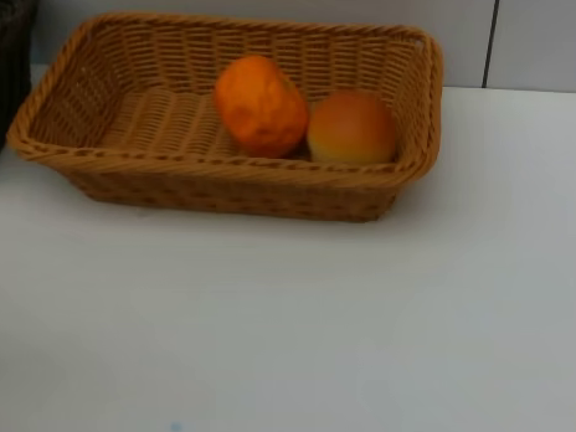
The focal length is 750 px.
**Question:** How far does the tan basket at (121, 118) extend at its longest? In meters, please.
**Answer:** Around 0.273 meters long.

